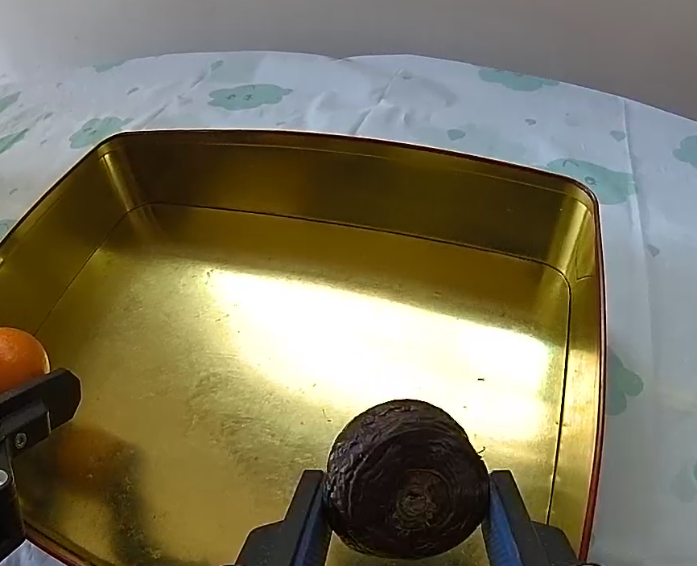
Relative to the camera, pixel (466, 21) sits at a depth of 444 millimeters.
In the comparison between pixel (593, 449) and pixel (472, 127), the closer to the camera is pixel (593, 449).
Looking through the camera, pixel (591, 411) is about 114 millimeters away.
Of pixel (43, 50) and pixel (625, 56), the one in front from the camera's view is pixel (625, 56).
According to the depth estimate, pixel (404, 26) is 474 millimeters from the camera.
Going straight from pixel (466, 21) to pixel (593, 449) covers 464 millimeters.
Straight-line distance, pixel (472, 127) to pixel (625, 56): 248 millimeters.
